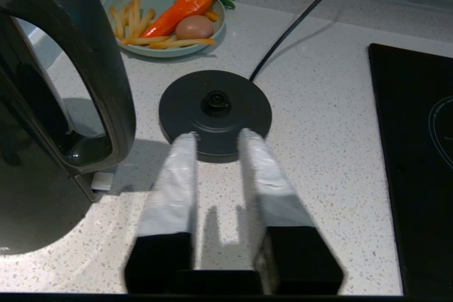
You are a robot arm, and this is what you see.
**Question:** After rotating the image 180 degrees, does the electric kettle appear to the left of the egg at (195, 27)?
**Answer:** no

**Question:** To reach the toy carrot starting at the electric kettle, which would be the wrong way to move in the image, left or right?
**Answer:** left

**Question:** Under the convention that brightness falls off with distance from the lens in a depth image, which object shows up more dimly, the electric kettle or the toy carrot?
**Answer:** the toy carrot

